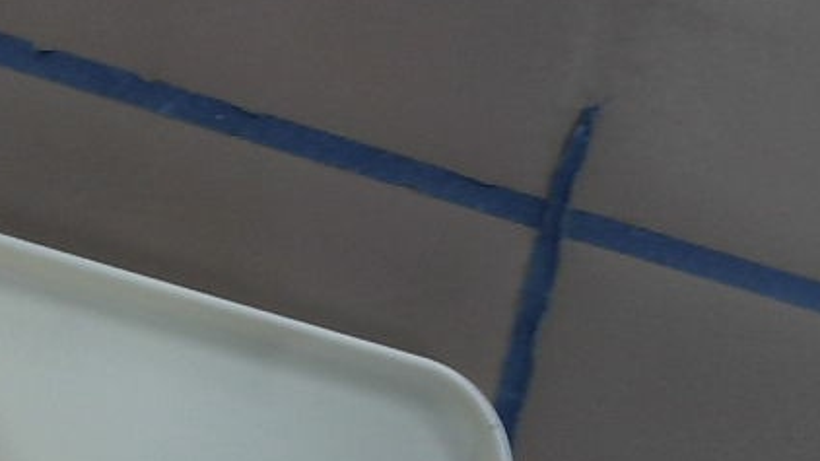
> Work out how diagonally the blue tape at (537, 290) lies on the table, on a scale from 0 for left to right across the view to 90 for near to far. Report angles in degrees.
74
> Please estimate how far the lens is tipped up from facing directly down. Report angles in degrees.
15
